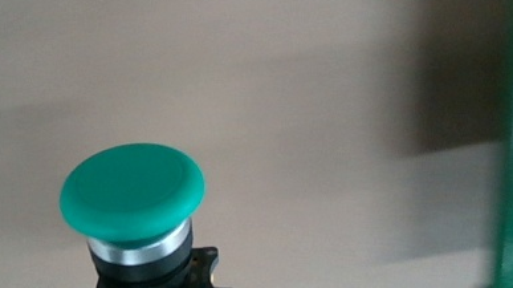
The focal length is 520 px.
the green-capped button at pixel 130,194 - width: 1.4 in.
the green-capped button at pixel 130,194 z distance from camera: 4.9 in.
